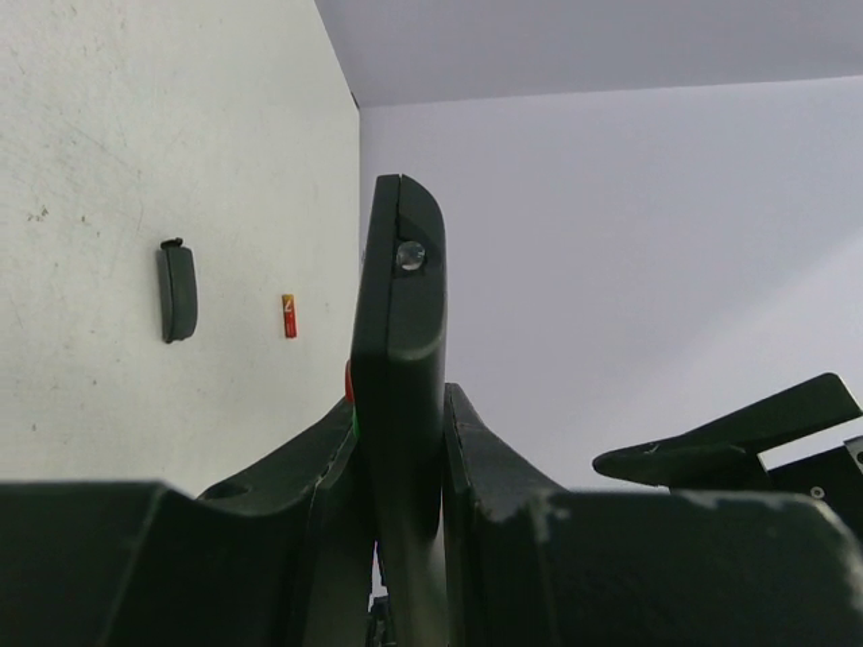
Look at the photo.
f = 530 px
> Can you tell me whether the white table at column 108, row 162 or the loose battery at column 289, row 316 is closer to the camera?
The white table
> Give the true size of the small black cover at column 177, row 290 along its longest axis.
Approx. 0.062 meters
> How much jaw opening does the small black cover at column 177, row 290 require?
Approx. 0.021 meters
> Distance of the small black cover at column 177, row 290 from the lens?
Approx. 0.315 meters
